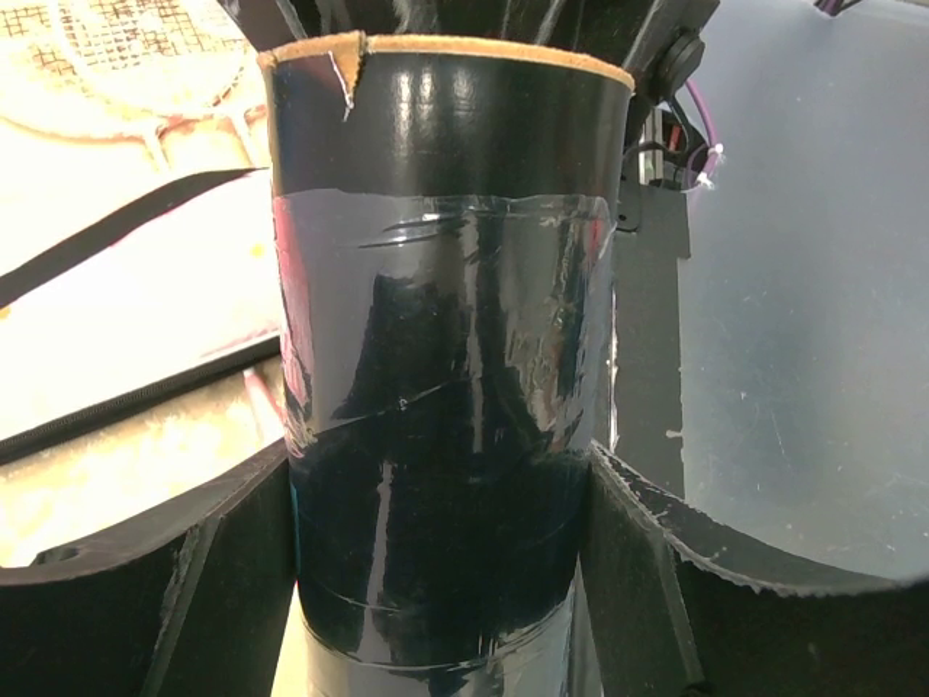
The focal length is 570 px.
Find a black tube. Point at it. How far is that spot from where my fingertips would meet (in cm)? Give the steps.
Where the fingertips would meet: pixel (442, 446), depth ≈ 14.8 cm
Black tube: pixel (446, 167), depth ≈ 8.0 cm
Ahead = object depth − fingertip depth = 8.0 − 14.8 = -6.8 cm
Right of the fingertips ≈ 0.4 cm
Down from the fingertips ≈ -5.1 cm
Distance = √(ahead² + right² + down²) = √((-6.8)² + 0.4² + (-5.1)²) = 8.5 cm
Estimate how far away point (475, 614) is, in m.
0.104
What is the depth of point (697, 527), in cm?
8.8
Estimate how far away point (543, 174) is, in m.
0.085
